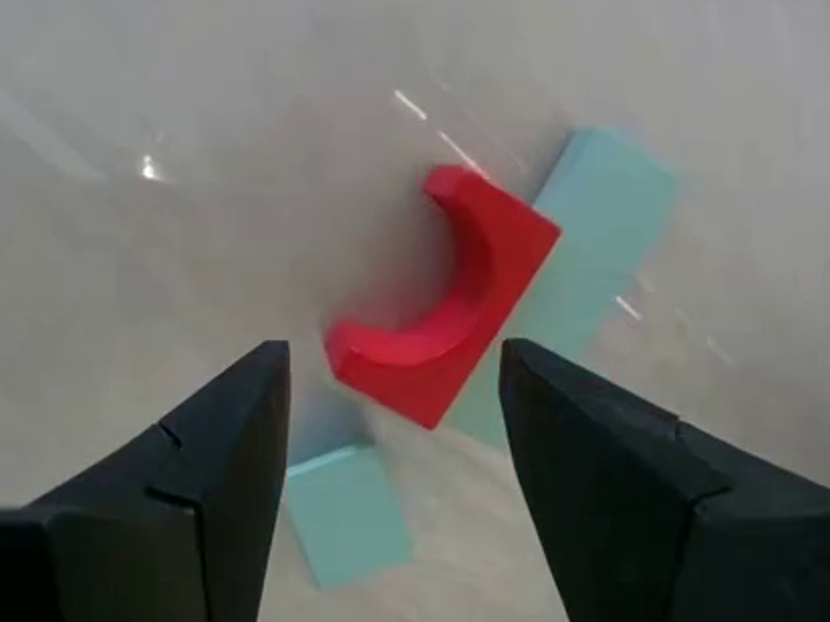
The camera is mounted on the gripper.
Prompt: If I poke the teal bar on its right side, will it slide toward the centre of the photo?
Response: yes

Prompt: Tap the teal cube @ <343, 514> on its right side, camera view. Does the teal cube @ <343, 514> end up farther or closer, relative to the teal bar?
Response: farther

